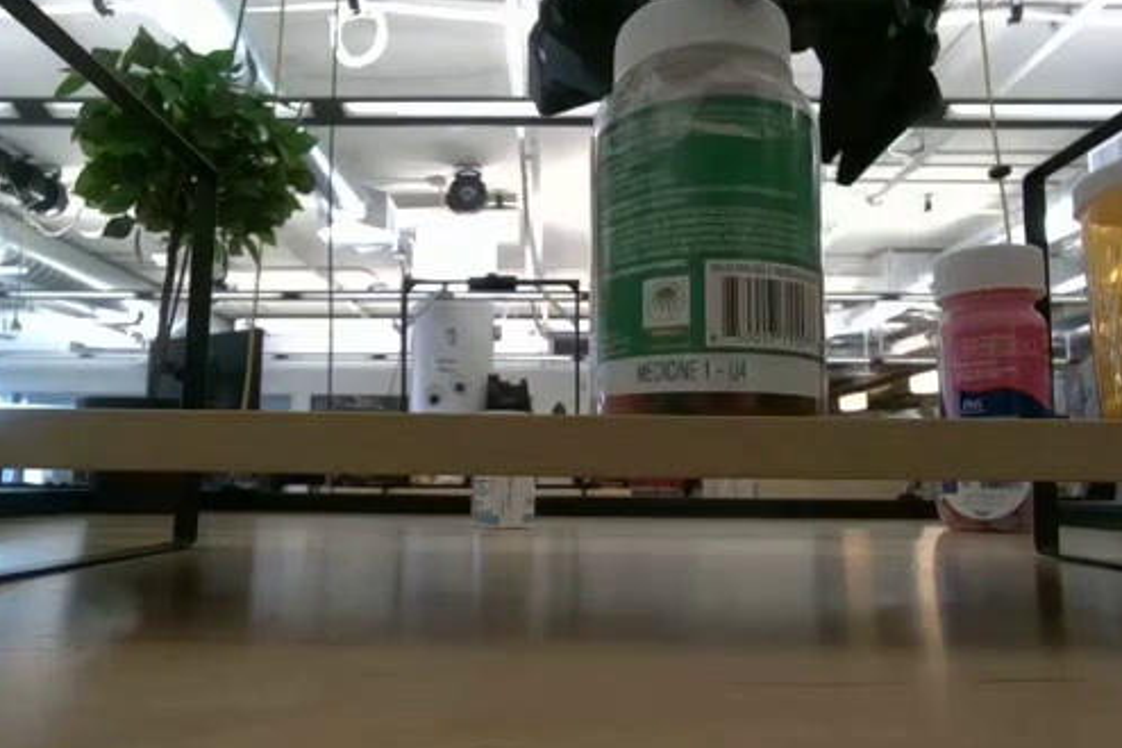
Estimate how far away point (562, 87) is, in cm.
32.2
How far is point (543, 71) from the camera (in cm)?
29.7
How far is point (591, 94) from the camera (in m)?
0.320
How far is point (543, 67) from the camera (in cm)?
29.5
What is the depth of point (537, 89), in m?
0.314
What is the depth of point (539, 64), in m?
0.299
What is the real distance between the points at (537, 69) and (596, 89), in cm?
3.0
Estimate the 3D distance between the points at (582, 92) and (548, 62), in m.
0.032
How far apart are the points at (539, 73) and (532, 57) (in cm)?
0.7
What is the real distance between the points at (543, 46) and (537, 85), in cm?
2.2
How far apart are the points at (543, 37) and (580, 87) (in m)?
0.037
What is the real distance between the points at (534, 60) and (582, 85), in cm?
2.9
